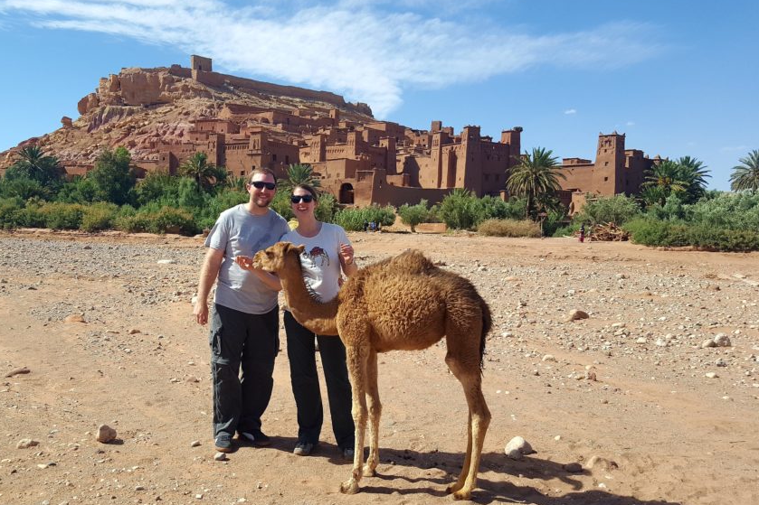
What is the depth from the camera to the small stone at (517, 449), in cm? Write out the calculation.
Edge pixels: (504, 450), (535, 450)
True size parallel to the image plane ≈ 23.3 cm
Apparent size = 535 − 504 = 31 px
Focal length ≈ 600 px
Depth = focal length × true size / apparent size = 600 × 23.3 / 31 = 451.0 cm
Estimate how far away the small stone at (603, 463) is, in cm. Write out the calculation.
Edge pixels: (584, 464), (618, 466)
True size parallel to the image plane ≈ 25.0 cm
Apparent size = √((618 − 584)² + (466 − 464)²) = 34 px
Depth = focal length × true size / apparent size = 600 × 25.0 / 34 = 441.2 cm
